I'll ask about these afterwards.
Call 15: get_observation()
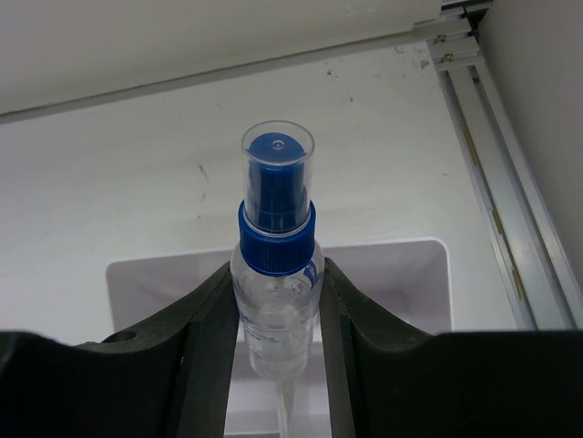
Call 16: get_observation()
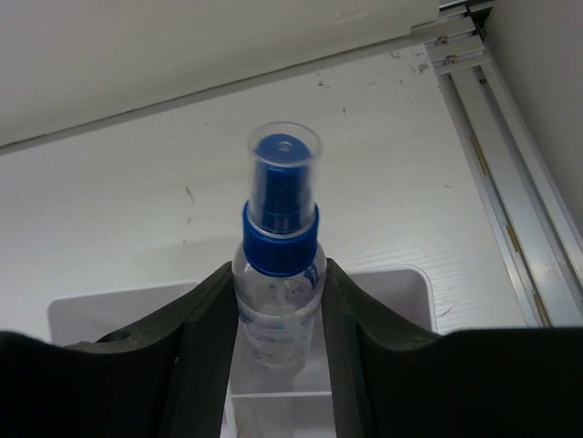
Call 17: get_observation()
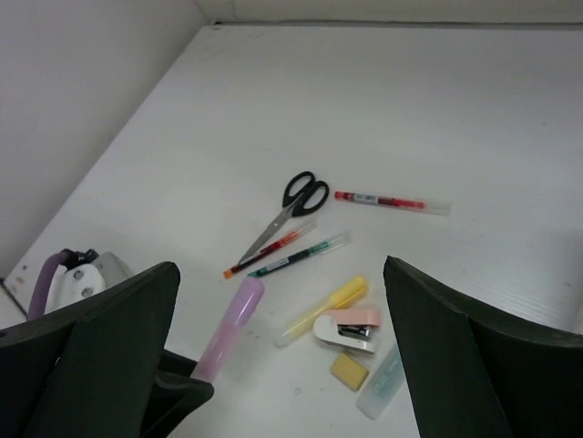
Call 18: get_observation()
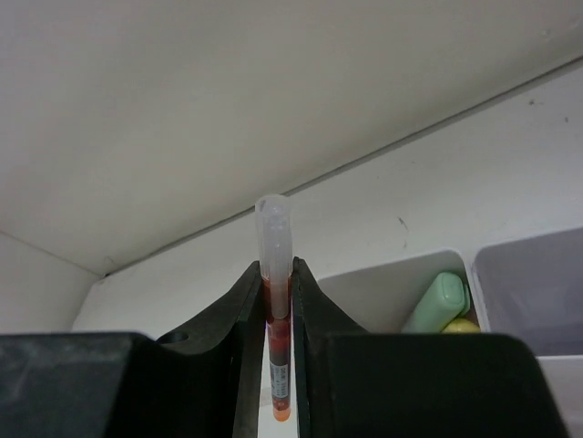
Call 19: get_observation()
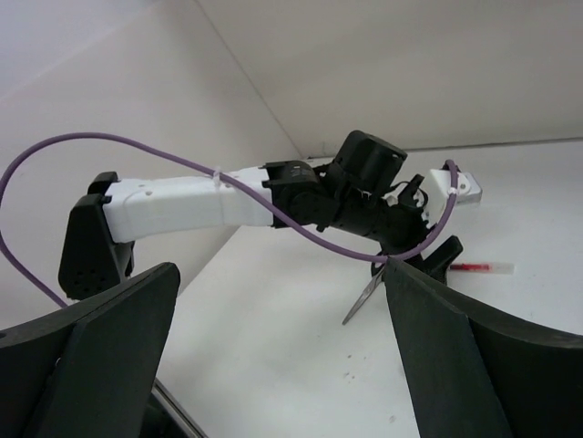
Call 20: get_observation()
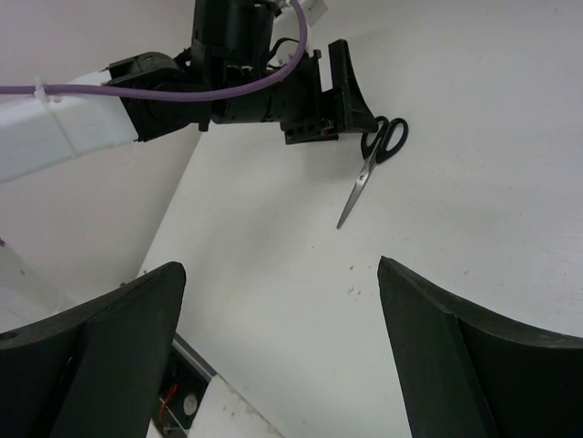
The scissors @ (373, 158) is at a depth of 45 cm.
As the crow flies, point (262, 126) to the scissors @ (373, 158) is 28 cm.
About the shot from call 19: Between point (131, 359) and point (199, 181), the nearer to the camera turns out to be point (131, 359).
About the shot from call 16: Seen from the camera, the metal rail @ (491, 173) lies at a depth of 32 cm.
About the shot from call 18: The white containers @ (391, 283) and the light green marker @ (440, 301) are 3 cm apart.
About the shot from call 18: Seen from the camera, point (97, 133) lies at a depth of 54 cm.
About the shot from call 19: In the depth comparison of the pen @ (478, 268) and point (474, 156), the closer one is the pen @ (478, 268).
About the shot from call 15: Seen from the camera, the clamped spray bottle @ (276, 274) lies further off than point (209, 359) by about 2 cm.
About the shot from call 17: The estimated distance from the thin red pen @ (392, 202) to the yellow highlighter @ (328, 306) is 14 cm.
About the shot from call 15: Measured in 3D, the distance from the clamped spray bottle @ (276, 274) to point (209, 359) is 3 cm.
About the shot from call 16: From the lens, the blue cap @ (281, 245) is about 11 cm away.
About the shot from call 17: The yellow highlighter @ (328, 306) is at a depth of 39 cm.
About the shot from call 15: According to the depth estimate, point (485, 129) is 37 cm from the camera.
